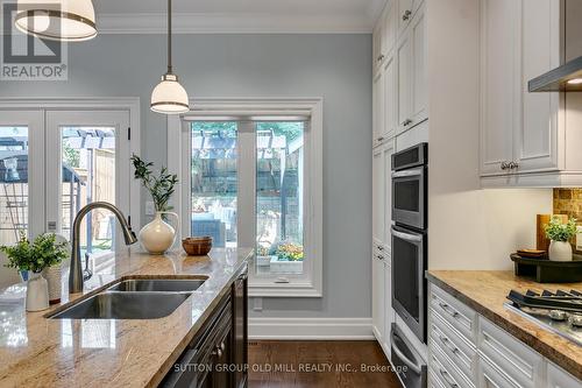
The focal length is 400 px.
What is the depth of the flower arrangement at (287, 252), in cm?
381.2
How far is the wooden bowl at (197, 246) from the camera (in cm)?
247.5
